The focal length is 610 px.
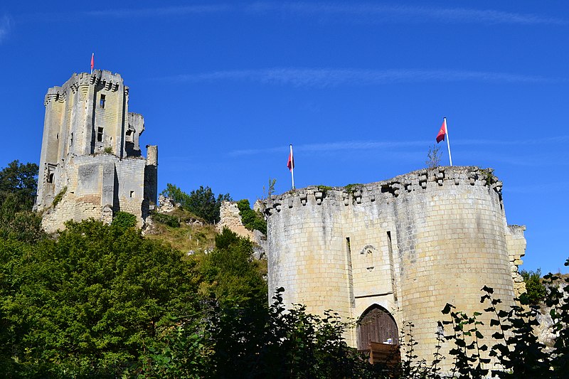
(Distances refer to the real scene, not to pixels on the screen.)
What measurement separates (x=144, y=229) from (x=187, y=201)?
16238 millimetres

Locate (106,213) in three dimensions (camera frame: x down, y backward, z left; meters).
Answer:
(2.03, -50.94, 14.93)

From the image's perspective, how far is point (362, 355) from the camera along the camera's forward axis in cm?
1052

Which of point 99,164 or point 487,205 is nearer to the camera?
point 487,205

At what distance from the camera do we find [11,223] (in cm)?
4541

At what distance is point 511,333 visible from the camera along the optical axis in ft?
60.6

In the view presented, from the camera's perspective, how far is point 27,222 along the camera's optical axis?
48.6 meters

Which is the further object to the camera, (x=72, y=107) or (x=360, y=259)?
(x=72, y=107)

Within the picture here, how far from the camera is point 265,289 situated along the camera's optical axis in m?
35.3

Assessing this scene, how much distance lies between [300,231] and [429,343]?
5.93 metres

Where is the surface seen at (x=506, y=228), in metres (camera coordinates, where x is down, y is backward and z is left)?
(1.38, -21.48, -7.83)

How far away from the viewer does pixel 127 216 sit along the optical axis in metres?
51.8

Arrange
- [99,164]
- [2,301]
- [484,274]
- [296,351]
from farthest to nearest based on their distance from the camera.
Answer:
[99,164] → [2,301] → [484,274] → [296,351]

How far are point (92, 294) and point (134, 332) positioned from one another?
7.72 ft

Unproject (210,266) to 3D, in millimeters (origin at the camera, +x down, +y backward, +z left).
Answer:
(4825, -38188, 4624)

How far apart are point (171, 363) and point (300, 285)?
12180 millimetres

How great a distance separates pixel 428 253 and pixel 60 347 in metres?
13.6

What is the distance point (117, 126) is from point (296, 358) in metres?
54.7

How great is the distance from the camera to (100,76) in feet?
196

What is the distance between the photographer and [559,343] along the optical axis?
6.27 meters

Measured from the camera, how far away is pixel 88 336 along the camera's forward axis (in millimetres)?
22156

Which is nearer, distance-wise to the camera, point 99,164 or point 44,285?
point 44,285

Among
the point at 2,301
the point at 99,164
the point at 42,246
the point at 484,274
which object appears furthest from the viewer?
the point at 99,164
